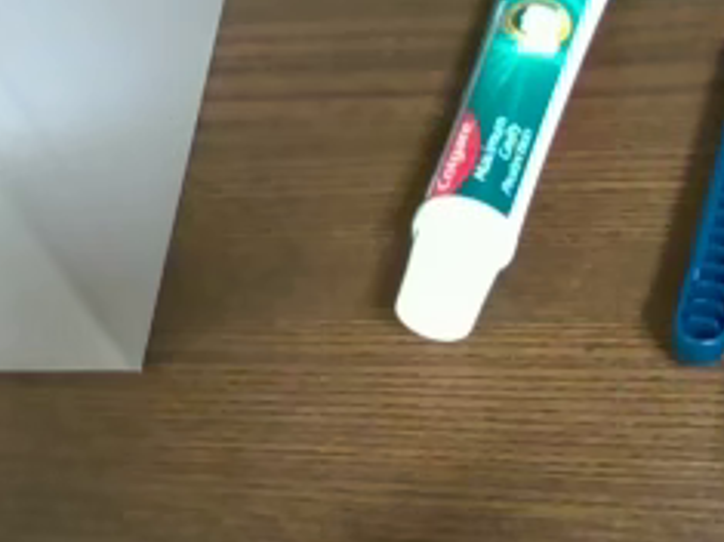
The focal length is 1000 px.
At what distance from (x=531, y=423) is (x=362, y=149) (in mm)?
83

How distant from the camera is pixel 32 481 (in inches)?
8.28

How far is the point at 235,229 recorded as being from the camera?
239 millimetres

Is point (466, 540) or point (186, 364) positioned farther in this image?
point (186, 364)

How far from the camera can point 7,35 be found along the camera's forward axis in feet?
0.552

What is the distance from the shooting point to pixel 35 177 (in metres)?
0.177

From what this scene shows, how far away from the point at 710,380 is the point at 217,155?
0.422 ft

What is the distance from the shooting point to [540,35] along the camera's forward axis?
0.230m

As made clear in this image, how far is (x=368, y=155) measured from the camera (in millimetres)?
245

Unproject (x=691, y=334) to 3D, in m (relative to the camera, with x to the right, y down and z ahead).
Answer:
(0.064, 0.013, 0.196)

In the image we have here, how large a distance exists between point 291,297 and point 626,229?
74 mm

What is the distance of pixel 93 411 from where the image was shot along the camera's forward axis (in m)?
0.218

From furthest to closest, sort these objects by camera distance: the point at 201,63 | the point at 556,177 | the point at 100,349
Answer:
1. the point at 201,63
2. the point at 556,177
3. the point at 100,349

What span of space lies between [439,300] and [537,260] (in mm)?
30

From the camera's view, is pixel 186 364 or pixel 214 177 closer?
pixel 186 364

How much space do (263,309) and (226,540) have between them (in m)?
0.054

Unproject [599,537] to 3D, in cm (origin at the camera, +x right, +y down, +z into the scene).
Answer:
(4.4, 4.9, 18.3)

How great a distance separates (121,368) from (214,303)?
2.6 cm

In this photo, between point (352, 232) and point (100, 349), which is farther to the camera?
point (352, 232)

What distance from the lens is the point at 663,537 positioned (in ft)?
0.594

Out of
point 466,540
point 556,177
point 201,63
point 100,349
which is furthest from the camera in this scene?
point 201,63

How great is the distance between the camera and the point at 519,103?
0.219m

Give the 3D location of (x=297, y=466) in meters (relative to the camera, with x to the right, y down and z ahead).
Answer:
(-0.013, 0.040, 0.202)
